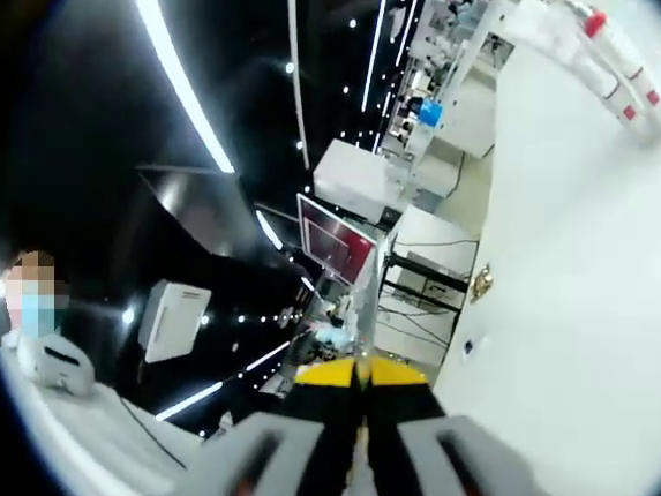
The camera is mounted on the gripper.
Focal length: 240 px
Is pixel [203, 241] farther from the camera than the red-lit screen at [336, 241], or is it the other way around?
I think pixel [203, 241].
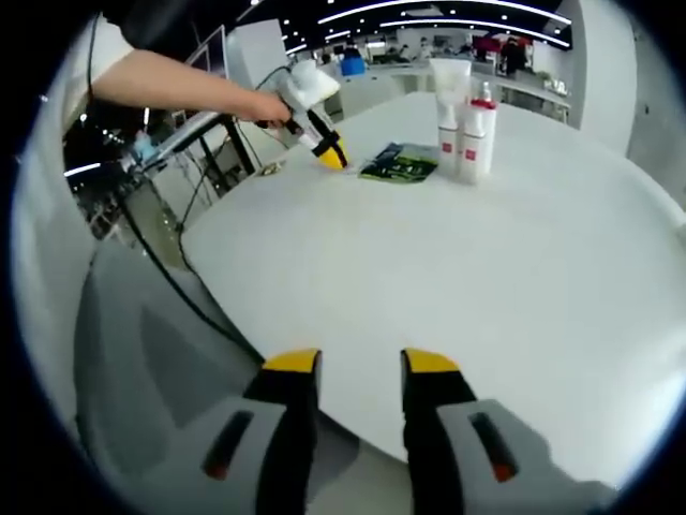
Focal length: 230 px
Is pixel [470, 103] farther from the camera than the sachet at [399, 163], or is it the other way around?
I think the sachet at [399, 163].
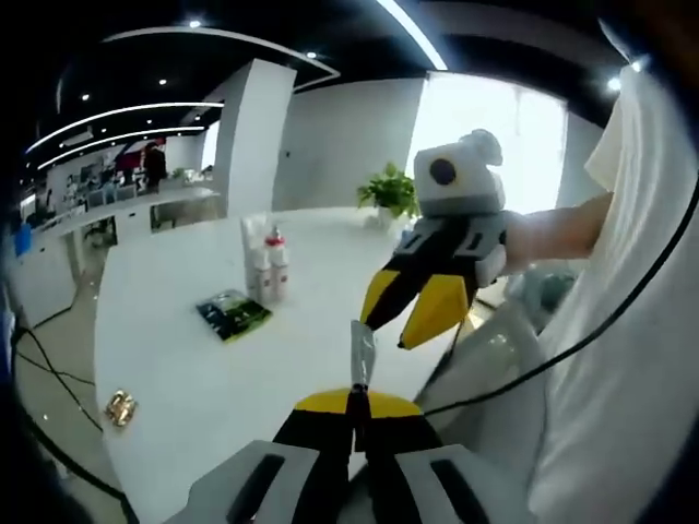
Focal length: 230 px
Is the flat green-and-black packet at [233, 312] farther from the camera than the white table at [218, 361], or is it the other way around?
I think the flat green-and-black packet.
